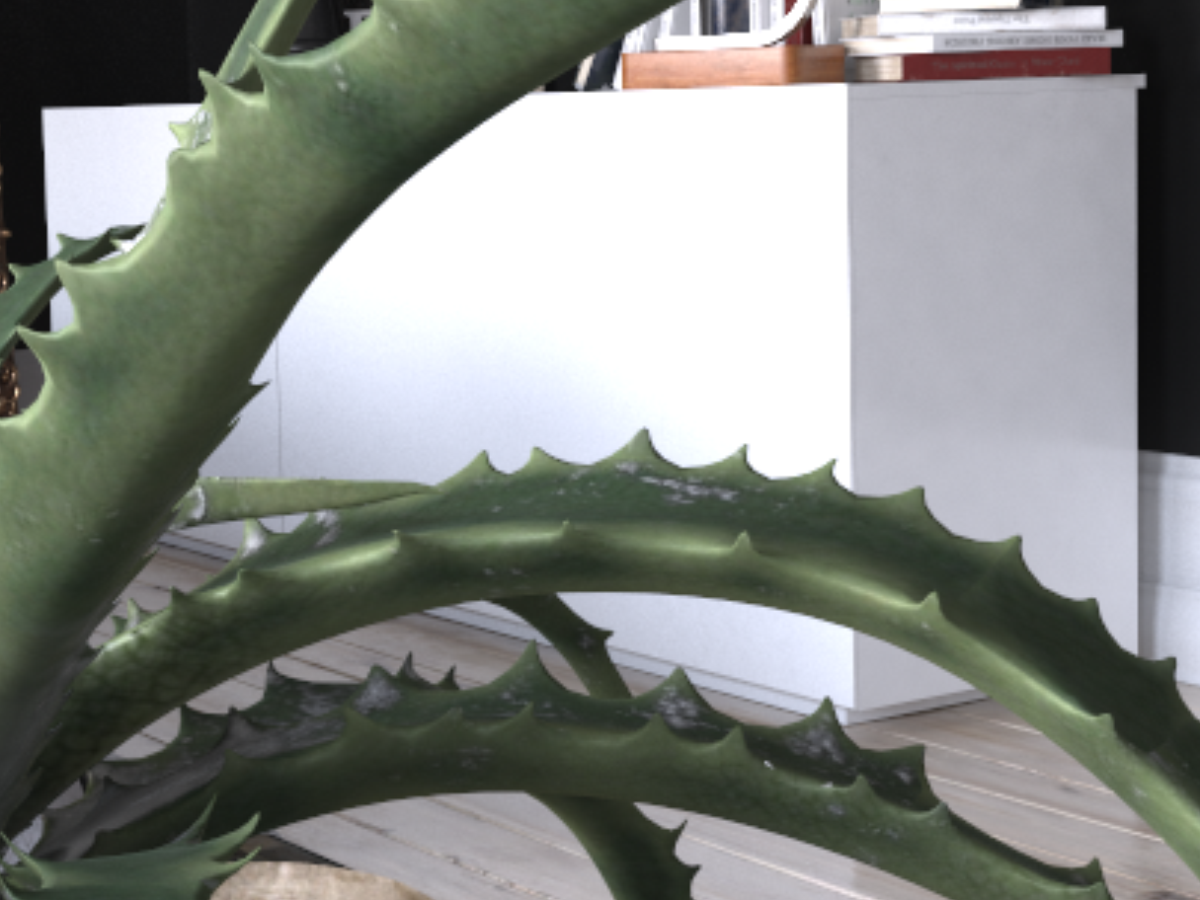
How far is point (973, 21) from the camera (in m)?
3.776
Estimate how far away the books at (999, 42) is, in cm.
376.6
